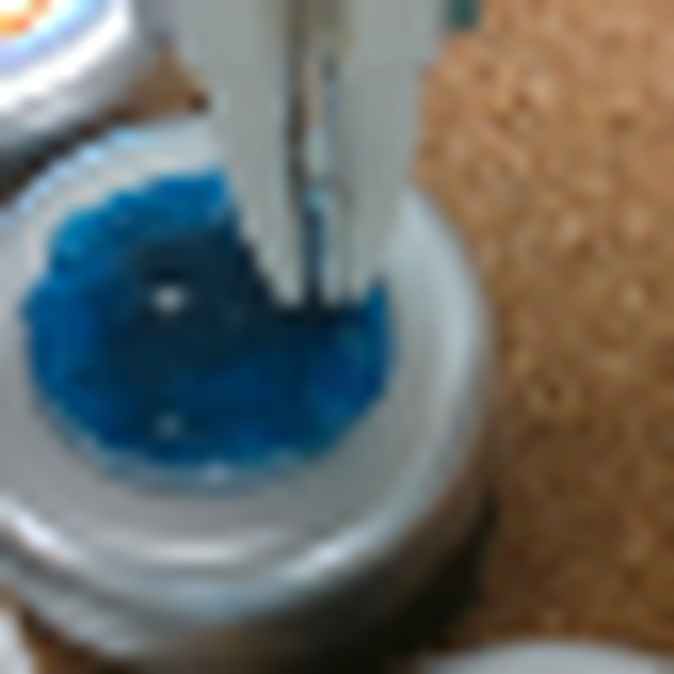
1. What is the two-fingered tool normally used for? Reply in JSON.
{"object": "gripper", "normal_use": "grasping and holding objects"}
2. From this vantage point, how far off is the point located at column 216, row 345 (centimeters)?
19.5
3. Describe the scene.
A pale two-fingered gripper reaches down over a round, silvery container with something deep blue inside. A brown, speckled surface lies to the right, and parts of other pale or silvery objects show at the edges. The picture is quite blurry.
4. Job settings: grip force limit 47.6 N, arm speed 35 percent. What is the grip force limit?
47.6 N
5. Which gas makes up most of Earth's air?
Nitrogen
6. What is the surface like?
It is a brown, speckled surface that looks like cork.
